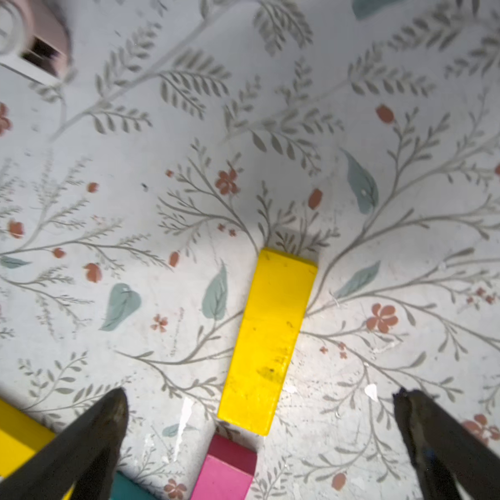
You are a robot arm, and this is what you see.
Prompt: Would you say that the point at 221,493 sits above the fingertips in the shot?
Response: No

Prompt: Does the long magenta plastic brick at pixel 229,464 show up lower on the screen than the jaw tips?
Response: Yes

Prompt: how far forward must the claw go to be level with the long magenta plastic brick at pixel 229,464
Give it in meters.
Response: Around 0.025 meters

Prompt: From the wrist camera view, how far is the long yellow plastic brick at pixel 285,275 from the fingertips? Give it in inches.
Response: Around 2.2 inches

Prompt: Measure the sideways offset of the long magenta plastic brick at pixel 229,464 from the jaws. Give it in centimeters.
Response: 2.3 centimeters to the left

